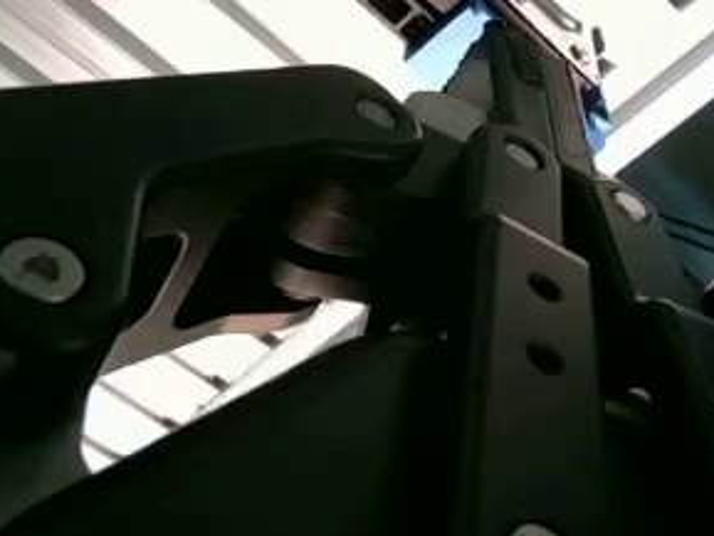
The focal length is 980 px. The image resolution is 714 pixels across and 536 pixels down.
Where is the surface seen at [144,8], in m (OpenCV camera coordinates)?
(-0.079, -0.097, 0.363)

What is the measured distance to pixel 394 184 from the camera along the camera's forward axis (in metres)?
0.112

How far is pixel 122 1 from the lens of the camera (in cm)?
36.2

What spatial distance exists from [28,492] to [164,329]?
0.037 meters

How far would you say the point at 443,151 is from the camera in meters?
0.121

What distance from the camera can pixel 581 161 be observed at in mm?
126

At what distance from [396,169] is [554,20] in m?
0.096

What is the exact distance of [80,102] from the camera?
3.74 inches

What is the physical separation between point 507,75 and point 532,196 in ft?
0.122

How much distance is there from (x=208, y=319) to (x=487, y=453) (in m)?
0.051

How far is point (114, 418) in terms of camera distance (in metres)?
0.503

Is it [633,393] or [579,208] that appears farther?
[579,208]

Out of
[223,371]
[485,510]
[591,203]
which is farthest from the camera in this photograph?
[223,371]

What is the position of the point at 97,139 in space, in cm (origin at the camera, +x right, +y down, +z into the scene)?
(-2.4, -1.2, 9.2)

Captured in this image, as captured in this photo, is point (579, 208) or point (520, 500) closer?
point (520, 500)

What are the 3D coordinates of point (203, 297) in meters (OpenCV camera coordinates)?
(-0.017, 0.003, 0.115)

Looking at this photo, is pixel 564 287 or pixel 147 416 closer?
pixel 564 287

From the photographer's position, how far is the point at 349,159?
106 millimetres

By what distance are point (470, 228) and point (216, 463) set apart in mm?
40

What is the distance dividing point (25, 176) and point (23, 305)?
1.5cm

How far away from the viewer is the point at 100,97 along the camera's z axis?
0.097 m

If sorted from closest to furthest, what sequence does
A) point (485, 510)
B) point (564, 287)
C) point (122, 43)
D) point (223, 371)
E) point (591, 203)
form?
point (485, 510) → point (564, 287) → point (591, 203) → point (122, 43) → point (223, 371)

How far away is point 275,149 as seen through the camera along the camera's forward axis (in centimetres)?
10.1
